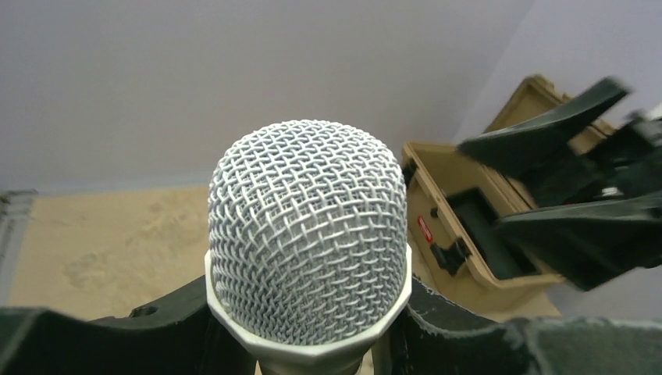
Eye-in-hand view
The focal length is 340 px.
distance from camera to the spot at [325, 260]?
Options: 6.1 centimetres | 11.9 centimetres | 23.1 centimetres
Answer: 6.1 centimetres
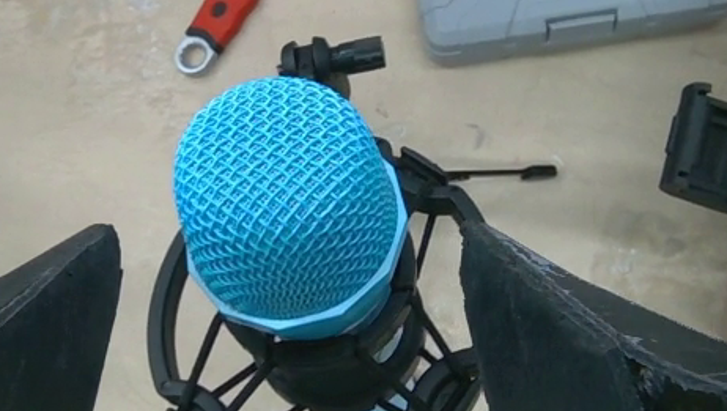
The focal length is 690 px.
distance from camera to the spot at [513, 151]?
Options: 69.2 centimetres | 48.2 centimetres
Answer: 48.2 centimetres
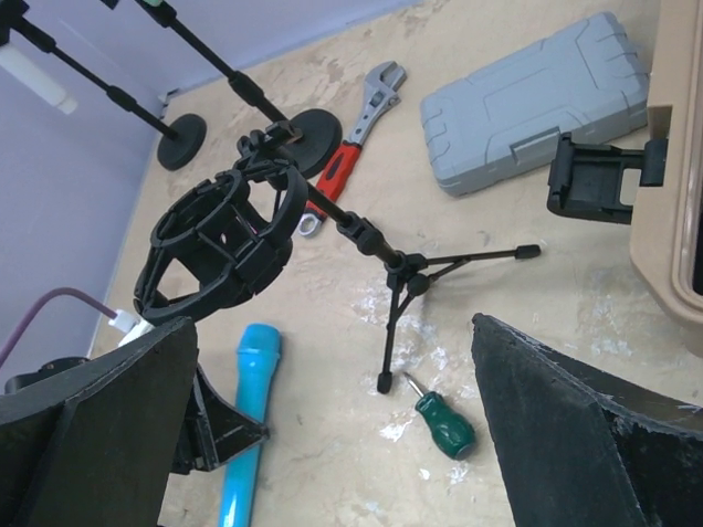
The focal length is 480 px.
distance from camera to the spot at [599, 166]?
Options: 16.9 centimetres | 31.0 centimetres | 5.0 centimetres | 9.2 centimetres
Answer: 31.0 centimetres
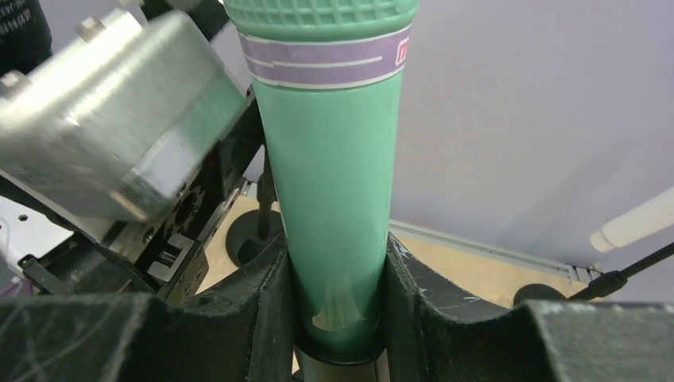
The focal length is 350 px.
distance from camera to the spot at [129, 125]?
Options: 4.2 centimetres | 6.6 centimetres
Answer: 6.6 centimetres
